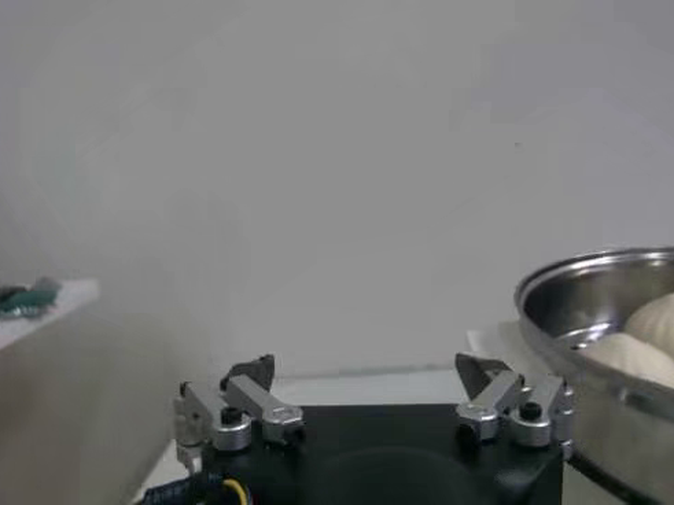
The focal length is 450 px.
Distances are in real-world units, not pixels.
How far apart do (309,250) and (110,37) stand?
38.9cm

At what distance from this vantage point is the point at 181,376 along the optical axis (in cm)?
72.4

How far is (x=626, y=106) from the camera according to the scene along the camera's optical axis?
0.581 m

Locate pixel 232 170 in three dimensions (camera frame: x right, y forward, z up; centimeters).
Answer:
(-14.7, 63.7, 11.5)

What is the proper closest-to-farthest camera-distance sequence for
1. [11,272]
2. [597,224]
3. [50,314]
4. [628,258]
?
[628,258]
[50,314]
[597,224]
[11,272]

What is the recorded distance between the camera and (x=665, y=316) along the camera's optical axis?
35.4 centimetres

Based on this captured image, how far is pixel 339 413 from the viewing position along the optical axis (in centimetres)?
17.5

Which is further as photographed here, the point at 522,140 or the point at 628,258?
the point at 522,140

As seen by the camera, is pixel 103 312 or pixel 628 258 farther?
pixel 103 312

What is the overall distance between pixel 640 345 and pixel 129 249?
25.30 inches

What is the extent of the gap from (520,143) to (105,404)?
76.0cm

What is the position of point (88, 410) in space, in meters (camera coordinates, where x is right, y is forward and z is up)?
(-0.415, 0.751, -0.265)

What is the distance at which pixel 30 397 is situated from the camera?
751mm

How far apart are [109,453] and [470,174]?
29.36 inches

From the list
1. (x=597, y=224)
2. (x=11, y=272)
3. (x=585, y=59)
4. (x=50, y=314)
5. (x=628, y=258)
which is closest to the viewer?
(x=628, y=258)

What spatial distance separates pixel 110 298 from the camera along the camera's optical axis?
2.292ft

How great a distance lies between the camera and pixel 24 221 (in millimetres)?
676

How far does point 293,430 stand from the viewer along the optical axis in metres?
0.157

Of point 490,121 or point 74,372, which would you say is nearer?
point 490,121

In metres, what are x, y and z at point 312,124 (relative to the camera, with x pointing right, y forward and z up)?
(-0.033, 0.614, 0.174)

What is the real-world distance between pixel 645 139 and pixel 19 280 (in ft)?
3.059

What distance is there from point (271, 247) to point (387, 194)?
0.186m

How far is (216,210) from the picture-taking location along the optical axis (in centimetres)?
65.4
